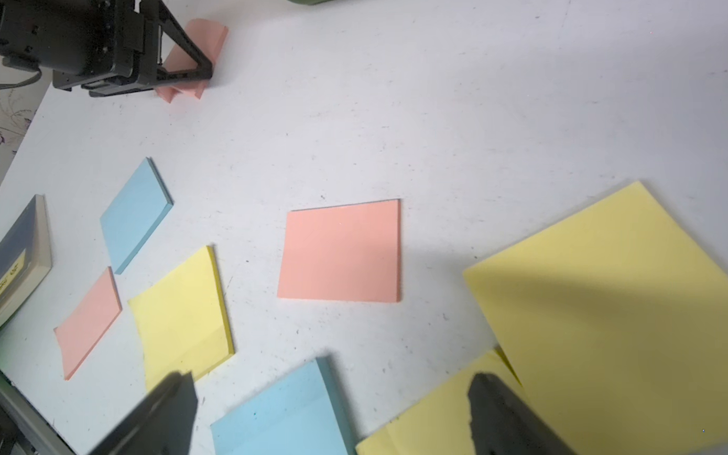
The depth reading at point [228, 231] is twenty-five centimetres.
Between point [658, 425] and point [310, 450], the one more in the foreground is point [658, 425].
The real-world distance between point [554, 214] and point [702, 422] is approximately eight centimetres.
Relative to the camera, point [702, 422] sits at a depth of thirteen centimetres.
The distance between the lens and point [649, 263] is fifteen centimetres.
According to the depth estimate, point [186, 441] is ten centimetres from the camera.
